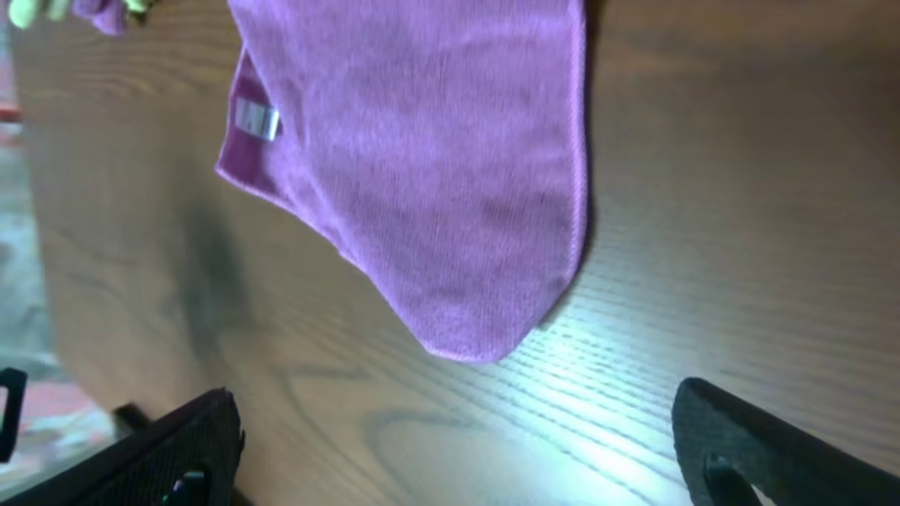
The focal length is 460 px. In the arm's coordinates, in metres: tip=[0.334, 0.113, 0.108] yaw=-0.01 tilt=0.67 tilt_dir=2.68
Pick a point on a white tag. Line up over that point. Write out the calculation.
White tag: pixel (255, 117)
Spot straight below the gripper: (614, 300)
Offset right in the image: about -0.231 m
Offset up in the image: about 0.090 m
Image right, in the arm's axes = (cos(yaw), sin(yaw)) = (cos(-0.01), sin(-0.01)) = (1.000, -0.010)
Image up, in the arm's axes = (-sin(yaw), cos(yaw)) = (0.010, 1.000)
Move = offset right * image right + offset up * image up = -0.231 * (1.000, -0.010) + 0.090 * (0.010, 1.000) = (-0.230, 0.092) m
Goal = tip + move = (0.334, 0.113) + (-0.230, 0.092) = (0.104, 0.205) m
Distance to move = sqrt((-0.230)^2 + 0.092^2) = 0.248 m
Already lined up (within 0.02 m)? 0.248 >= 0.02, so no
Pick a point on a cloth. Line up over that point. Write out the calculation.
Cloth: pixel (419, 159)
Spot straight below the gripper: (614, 300)
Offset right in the image: about -0.093 m
Offset up in the image: about 0.059 m
Image right, in the arm's axes = (cos(yaw), sin(yaw)) = (cos(-0.01), sin(-0.01)) = (1.000, -0.010)
Image up, in the arm's axes = (-sin(yaw), cos(yaw)) = (0.010, 1.000)
Move = offset right * image right + offset up * image up = -0.093 * (1.000, -0.010) + 0.059 * (0.010, 1.000) = (-0.092, 0.060) m
Goal = tip + move = (0.334, 0.113) + (-0.092, 0.060) = (0.242, 0.173) m
Distance to move = sqrt((-0.092)^2 + 0.060^2) = 0.110 m
Already lined up (within 0.02 m)? 0.110 >= 0.02, so no
